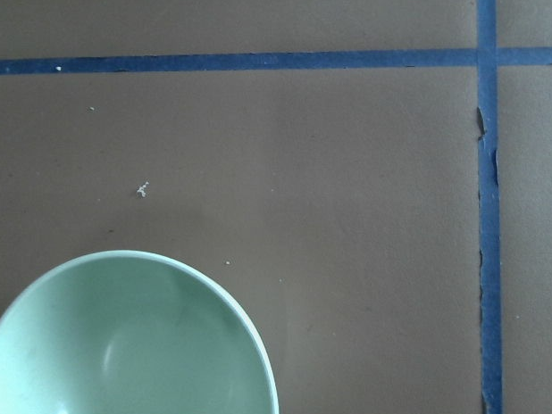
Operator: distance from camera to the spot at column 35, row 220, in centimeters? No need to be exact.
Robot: around 25 centimeters
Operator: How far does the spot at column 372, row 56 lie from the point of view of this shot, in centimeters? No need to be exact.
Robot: around 23 centimeters
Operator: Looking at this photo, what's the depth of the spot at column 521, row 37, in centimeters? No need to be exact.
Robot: around 22 centimeters
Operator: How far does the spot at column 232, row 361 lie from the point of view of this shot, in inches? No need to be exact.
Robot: around 8 inches
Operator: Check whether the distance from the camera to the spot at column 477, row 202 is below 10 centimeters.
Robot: no
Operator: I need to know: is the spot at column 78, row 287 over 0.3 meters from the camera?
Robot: no
